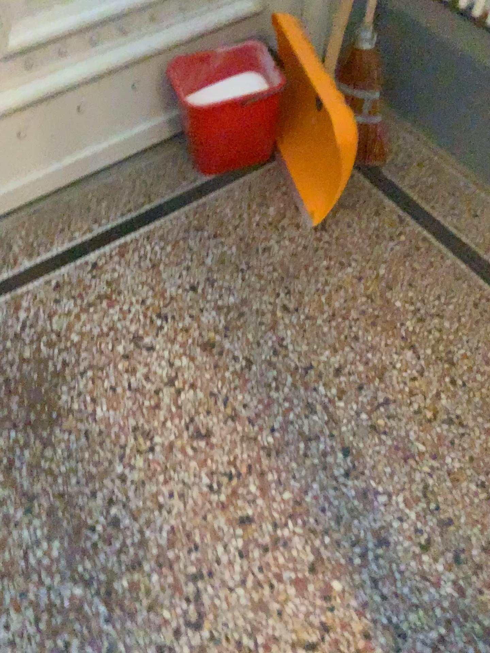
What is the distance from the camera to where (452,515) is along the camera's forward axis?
3.67 feet

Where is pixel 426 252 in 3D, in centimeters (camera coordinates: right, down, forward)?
(50, -19, 149)

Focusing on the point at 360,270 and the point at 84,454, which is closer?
the point at 84,454

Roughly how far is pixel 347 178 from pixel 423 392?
0.72 meters

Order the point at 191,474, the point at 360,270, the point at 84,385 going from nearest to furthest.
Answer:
the point at 191,474, the point at 84,385, the point at 360,270

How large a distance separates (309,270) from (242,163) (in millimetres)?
419

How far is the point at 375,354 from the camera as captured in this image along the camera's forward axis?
133 centimetres

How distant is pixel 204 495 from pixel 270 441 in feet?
0.61

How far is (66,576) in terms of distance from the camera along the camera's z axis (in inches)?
42.3

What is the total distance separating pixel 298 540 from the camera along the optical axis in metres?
1.10

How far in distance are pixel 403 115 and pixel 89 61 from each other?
0.97m

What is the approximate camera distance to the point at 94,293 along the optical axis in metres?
1.44

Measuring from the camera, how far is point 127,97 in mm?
1557

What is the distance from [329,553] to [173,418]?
44cm

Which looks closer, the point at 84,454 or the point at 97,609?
the point at 97,609

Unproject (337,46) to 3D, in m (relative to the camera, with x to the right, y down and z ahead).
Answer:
(0.24, -0.71, 1.39)

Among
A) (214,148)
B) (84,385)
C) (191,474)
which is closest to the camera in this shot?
(191,474)

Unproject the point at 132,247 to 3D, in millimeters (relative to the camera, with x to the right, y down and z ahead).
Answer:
(-313, -204, 1521)

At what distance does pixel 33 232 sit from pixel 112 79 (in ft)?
1.59

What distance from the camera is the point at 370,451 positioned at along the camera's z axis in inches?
47.0

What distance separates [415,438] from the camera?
1.21 m

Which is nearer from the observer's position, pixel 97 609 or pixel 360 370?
pixel 97 609

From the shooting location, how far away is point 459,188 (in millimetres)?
1608
